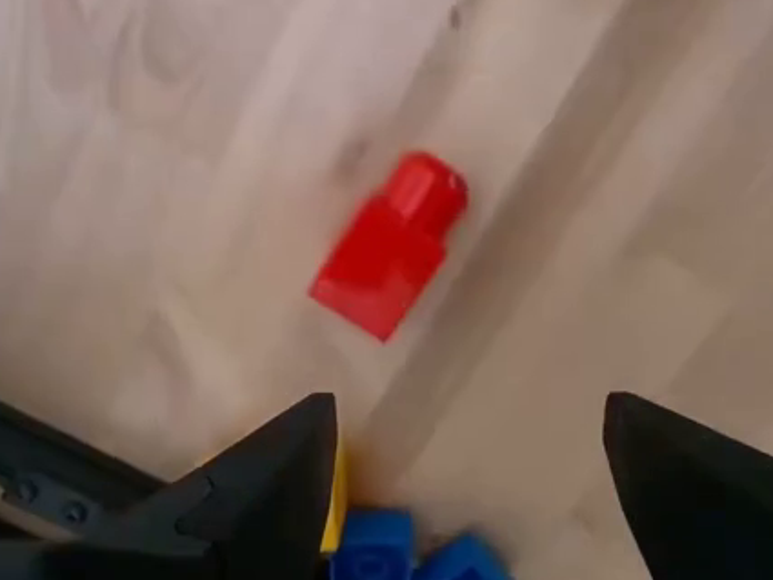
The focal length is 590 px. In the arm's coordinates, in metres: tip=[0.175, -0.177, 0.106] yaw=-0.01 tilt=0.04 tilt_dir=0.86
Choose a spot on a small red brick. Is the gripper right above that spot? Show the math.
Small red brick: at (391, 246)
Spot straight below the gripper: (431, 275)
Offset right in the image ≈ -0.014 m
Offset up in the image ≈ 0.017 m
Image right, in the arm's axes = (cos(yaw), sin(yaw)) = (cos(-0.01), sin(-0.01)) = (1.000, -0.010)
Image up, in the arm's axes = (-sin(yaw), cos(yaw)) = (0.010, 1.000)
Move = offset right × image right + offset up × image up = -0.014 × (1.000, -0.010) + 0.017 × (0.010, 1.000) = (-0.014, 0.017) m
Goal = tip + move = (0.175, -0.177) + (-0.014, 0.017) = (0.161, -0.160) m
Length of the move = √((-0.014)² + 0.017²) = 0.022 m
Lined up (within 0.02 m)? 0.022 ≥ 0.02, so no
